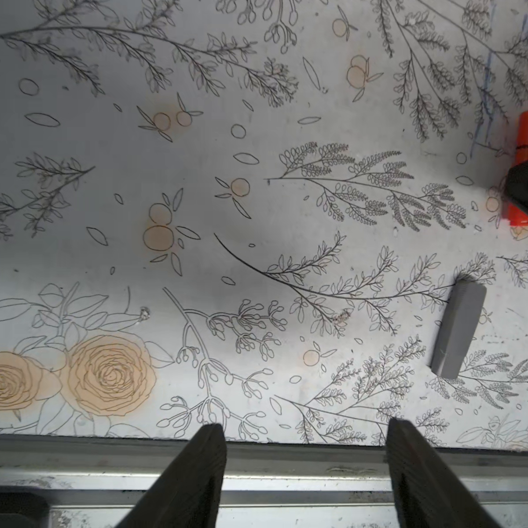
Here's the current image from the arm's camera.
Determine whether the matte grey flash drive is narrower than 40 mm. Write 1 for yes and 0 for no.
1
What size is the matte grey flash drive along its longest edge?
55 mm
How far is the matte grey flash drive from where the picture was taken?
169 mm
